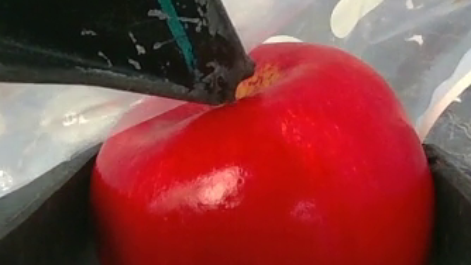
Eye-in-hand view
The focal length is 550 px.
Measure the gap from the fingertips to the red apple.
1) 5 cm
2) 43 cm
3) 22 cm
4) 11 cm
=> 1
